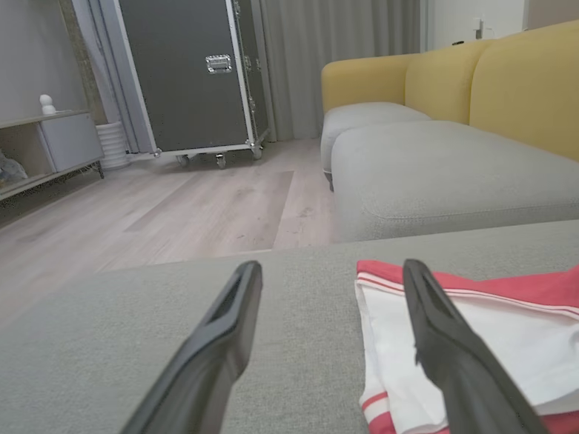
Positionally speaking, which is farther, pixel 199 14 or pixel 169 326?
pixel 199 14

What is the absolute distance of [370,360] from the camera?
23.8 cm

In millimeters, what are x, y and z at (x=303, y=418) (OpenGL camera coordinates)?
(8, -124, -215)

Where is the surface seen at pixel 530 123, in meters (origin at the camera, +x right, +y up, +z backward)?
(0.744, 0.294, -1.056)

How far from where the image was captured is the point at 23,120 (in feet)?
7.259

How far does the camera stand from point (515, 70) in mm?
1140

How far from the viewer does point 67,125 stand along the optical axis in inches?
100.11

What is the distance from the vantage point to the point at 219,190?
2187 millimetres

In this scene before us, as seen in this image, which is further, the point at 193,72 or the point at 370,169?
the point at 193,72

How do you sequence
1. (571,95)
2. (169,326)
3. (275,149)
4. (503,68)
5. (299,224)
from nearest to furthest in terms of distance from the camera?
1. (169,326)
2. (571,95)
3. (503,68)
4. (299,224)
5. (275,149)

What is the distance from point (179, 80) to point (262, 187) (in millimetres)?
997

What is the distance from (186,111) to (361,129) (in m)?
1.577

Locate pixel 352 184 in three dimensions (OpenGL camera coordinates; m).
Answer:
(0.153, 0.080, -0.871)

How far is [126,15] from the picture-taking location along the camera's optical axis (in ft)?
7.918

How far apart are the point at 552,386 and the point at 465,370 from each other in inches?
6.52

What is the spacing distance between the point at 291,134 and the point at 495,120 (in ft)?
8.385

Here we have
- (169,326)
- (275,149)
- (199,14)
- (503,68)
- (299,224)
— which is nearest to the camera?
(169,326)

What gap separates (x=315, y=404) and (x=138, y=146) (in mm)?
4042

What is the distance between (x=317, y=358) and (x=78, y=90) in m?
3.605

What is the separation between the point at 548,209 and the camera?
0.589 metres

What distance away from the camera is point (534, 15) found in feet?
4.963

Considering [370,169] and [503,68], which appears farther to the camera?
[503,68]

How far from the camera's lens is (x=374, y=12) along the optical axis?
10.783ft
